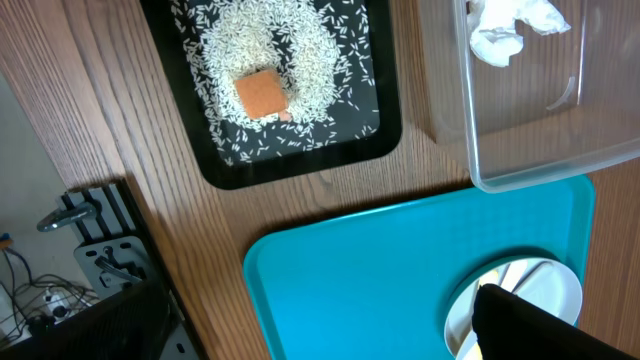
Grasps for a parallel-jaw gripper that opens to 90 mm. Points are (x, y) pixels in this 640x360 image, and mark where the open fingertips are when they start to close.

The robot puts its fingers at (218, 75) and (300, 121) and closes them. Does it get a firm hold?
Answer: Yes

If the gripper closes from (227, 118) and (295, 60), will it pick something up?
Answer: Yes

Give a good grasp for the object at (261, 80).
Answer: [[234, 104], [293, 81]]

